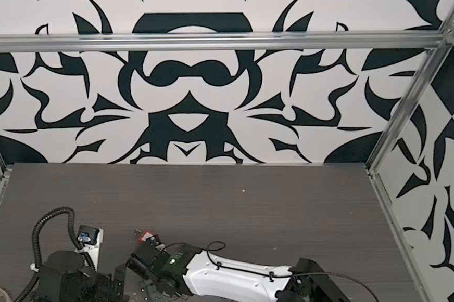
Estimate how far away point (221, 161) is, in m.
1.282
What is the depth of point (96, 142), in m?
1.224
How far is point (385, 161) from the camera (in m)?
1.241
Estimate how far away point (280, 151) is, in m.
1.256
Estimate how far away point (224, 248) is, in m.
0.798
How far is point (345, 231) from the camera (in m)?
1.118
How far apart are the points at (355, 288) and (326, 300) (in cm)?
5.2
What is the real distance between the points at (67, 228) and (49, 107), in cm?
60.9
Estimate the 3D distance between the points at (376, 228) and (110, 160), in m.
0.818
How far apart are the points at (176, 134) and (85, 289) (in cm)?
65.5
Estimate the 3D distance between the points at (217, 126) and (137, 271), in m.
0.594
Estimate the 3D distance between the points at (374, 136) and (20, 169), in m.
1.108
